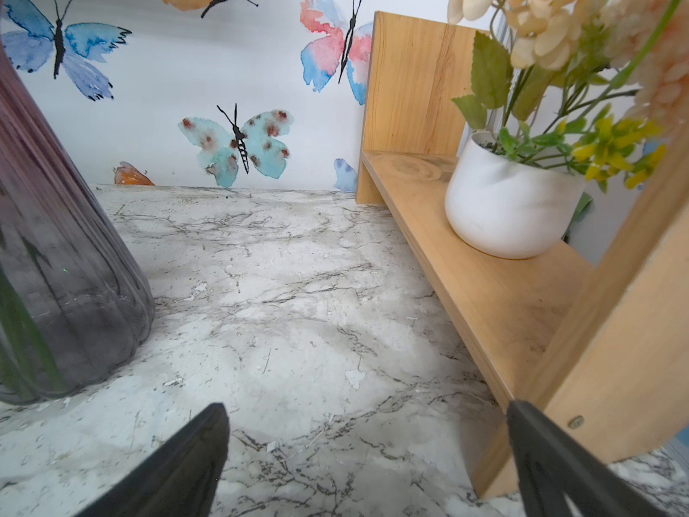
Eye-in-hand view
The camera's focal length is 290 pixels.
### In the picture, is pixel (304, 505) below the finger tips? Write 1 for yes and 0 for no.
1.

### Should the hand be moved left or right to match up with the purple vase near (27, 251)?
Pretty sure it's left.

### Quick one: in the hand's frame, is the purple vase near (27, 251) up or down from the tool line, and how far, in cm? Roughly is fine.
Shift 3 cm up.

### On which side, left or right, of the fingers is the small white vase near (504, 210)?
The answer is right.

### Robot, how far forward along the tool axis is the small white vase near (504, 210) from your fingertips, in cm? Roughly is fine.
14 cm.

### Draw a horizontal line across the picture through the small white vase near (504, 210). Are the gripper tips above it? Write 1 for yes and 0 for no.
0.

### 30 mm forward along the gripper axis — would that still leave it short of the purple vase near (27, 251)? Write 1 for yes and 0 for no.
1

